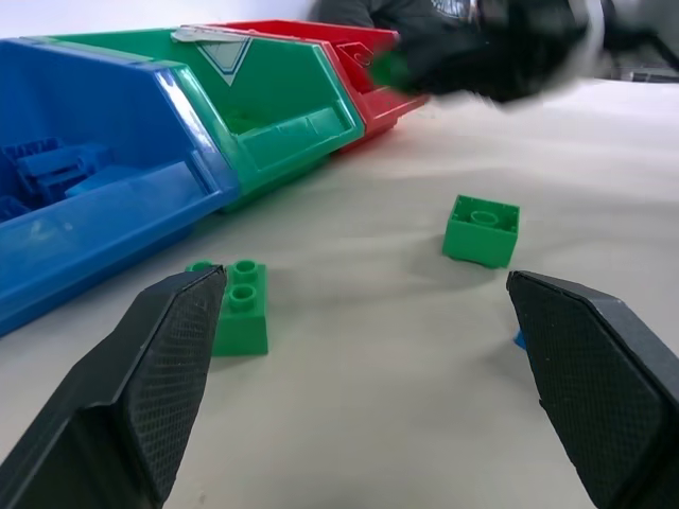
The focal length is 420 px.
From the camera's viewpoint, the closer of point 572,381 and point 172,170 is point 572,381.
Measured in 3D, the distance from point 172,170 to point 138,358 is 13.5 cm.
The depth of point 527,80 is 21.5 cm.
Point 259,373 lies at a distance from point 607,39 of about 25.5 cm.
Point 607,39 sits 22.9 cm from the camera.
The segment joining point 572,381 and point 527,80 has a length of 19.0 cm.
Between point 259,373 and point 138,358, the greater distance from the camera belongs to point 259,373.
